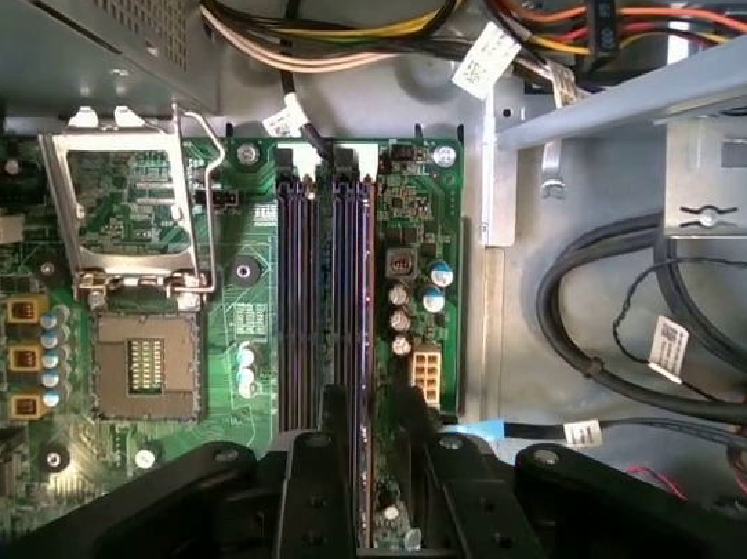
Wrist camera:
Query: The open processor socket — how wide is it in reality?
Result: About 4 centimeters.
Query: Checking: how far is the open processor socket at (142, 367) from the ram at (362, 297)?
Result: About 9 centimeters.
